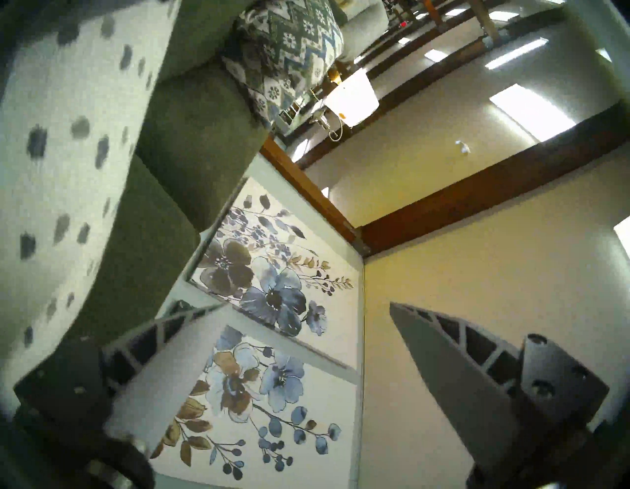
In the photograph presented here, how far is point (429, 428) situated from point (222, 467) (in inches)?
45.25

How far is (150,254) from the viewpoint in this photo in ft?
1.83

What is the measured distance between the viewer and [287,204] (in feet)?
5.82

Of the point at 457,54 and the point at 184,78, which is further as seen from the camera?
the point at 457,54

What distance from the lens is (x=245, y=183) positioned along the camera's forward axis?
1501mm

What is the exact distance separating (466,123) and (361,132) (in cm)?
237.4

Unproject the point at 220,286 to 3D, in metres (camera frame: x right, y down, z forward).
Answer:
(-0.415, 0.201, 1.088)

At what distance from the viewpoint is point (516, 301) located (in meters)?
1.29

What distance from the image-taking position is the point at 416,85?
158.47 inches

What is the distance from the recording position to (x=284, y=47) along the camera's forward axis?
2.374ft

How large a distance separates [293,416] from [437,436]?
33.50 inches

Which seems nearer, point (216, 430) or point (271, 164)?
point (216, 430)

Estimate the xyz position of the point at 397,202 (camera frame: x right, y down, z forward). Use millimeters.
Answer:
(982, -457, 2676)

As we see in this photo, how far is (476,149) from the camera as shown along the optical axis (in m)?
2.28

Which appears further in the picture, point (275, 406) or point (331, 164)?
point (331, 164)

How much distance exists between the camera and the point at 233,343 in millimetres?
1021

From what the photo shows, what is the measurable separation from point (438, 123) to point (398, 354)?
3.02 meters
